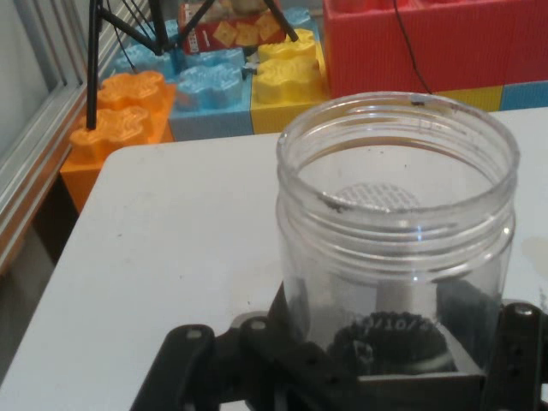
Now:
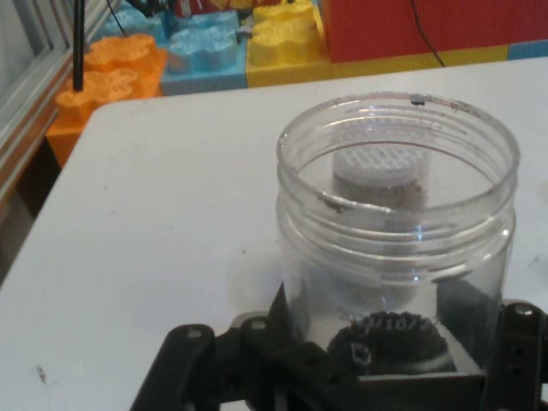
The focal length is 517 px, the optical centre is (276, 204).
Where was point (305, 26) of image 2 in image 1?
[308, 66]
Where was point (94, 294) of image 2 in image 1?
[112, 342]
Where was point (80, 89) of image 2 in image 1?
[93, 127]
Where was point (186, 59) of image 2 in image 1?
[194, 97]
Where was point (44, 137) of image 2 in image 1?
[58, 173]
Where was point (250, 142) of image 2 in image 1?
[256, 190]
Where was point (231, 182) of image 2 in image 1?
[238, 231]
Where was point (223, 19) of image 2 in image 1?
[230, 56]
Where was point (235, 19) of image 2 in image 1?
[241, 56]
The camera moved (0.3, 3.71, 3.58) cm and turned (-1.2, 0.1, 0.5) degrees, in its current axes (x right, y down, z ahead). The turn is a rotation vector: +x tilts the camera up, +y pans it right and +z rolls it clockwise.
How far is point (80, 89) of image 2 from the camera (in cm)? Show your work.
In image 1: (93, 127)
Lens distortion: small
Corrected for the turn = (93, 127) rotated by (1.2, -0.1, -0.5) degrees = (91, 117)
Parallax in y = 117 - 89 = 28 px
Pixels from centre = 117 - 204 = -87 px
Depth = (focal length * move down - pixels from centre * move ahead) / parallax = (517 * 3.71 - (-87) * 3.58) / 28 = (1918.07 - (-311.46)) / 28 = 2229.53 / 28 = 79.6 cm
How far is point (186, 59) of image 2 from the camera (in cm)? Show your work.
In image 1: (194, 97)
Lens distortion: small
Corrected for the turn = (194, 97) rotated by (1.2, -0.1, -0.5) degrees = (192, 86)
Parallax in y = 86 - 59 = 27 px
Pixels from centre = 86 - 204 = -118 px
Depth = (focal length * move down - pixels from centre * move ahead) / parallax = (517 * 3.71 - (-118) * 3.58) / 27 = (1918.07 - (-422.44)) / 27 = 2340.51 / 27 = 86.7 cm
